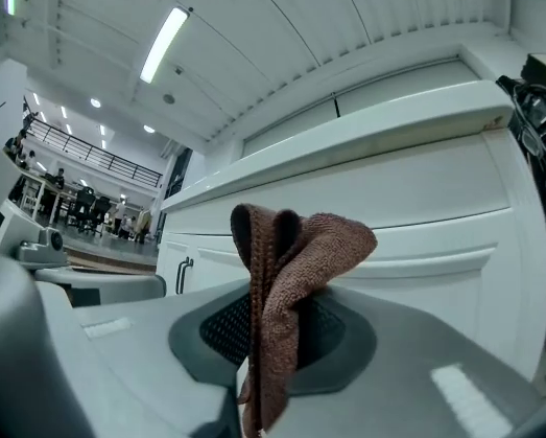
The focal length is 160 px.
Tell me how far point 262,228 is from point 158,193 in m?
7.61

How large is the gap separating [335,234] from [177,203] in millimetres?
550

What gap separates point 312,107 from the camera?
182.4 cm

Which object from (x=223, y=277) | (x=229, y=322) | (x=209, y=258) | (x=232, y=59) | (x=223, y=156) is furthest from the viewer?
(x=223, y=156)

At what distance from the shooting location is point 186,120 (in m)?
2.54

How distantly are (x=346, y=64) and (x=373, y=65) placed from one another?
1.099 ft

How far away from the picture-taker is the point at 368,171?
0.17 metres

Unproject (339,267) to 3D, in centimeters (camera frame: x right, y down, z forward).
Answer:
(3.6, 2.7, 8.0)

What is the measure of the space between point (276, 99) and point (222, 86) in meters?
0.87

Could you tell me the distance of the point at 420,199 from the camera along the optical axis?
0.419ft

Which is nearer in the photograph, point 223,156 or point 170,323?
point 170,323

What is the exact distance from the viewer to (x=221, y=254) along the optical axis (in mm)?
322

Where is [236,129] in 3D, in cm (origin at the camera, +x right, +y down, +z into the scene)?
(-68.4, -161.4, 254.0)

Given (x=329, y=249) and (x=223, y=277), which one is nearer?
(x=329, y=249)

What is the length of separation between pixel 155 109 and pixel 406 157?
368.7 cm

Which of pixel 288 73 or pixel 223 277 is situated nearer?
pixel 223 277

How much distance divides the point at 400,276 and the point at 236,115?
3170 millimetres

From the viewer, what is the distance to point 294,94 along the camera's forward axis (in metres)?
1.75

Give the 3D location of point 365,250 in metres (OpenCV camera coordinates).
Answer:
(0.057, 0.020, 0.088)

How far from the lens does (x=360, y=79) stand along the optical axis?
1.31m

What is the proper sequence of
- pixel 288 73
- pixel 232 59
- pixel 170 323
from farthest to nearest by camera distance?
pixel 288 73, pixel 232 59, pixel 170 323

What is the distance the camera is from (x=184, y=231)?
478 mm

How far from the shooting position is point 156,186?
5.76 meters
